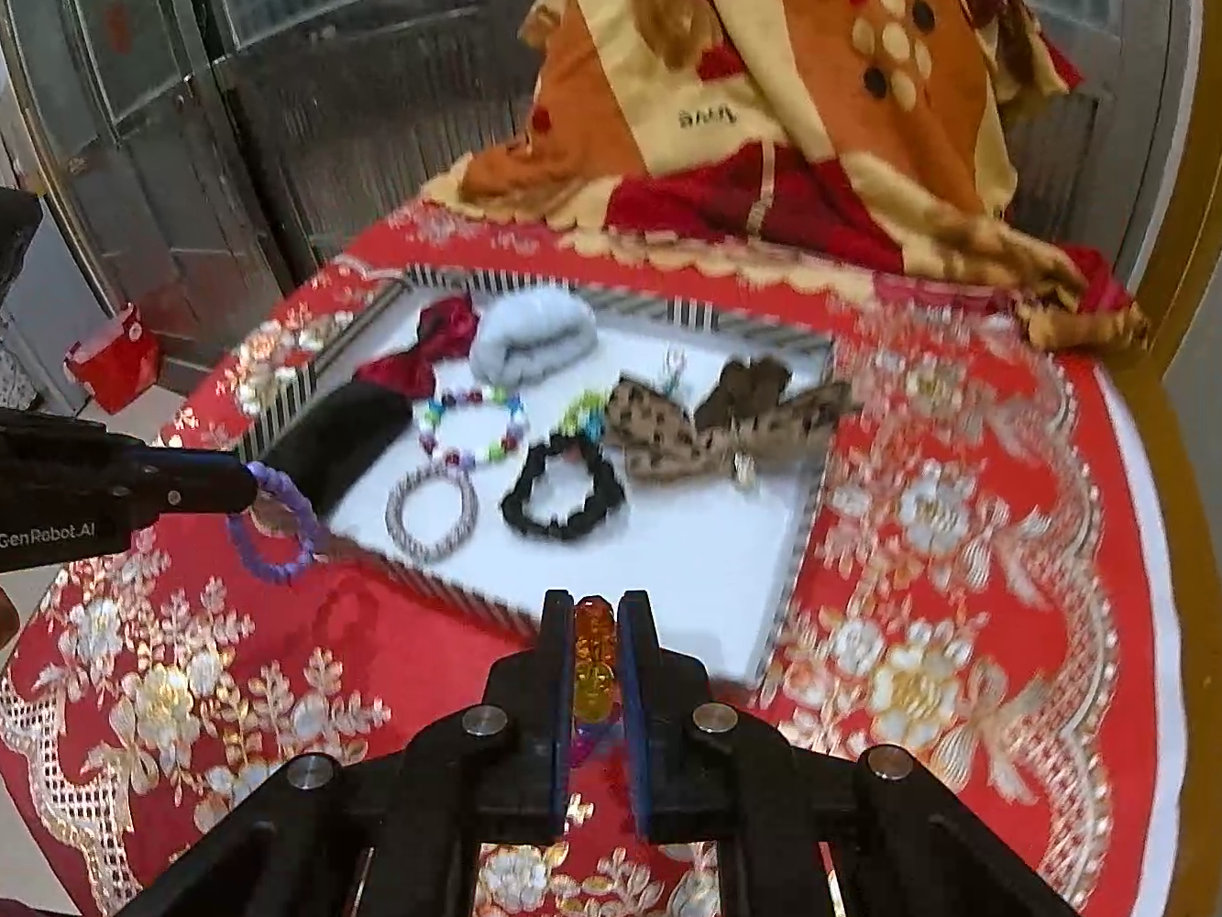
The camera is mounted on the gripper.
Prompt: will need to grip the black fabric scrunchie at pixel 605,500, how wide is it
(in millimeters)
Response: ~62 millimeters

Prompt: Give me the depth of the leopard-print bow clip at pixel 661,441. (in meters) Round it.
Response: ~0.29 meters

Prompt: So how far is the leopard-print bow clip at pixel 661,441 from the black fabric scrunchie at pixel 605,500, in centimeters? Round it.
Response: ~4 centimeters

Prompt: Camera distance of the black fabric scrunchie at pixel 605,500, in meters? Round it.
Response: ~0.28 meters

